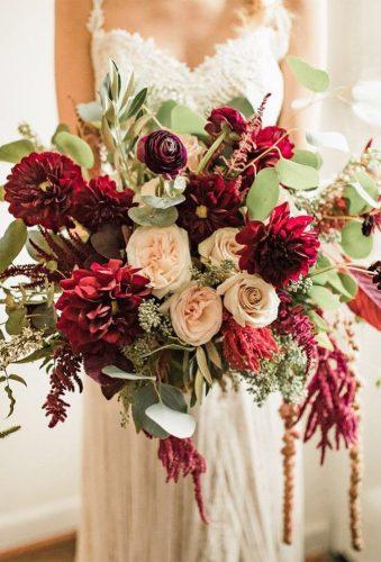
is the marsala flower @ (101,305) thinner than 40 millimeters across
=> no
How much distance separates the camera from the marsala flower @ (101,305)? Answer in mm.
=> 914
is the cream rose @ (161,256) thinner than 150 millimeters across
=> yes
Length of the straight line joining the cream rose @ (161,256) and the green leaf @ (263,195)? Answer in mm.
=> 131
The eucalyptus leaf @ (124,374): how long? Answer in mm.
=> 57
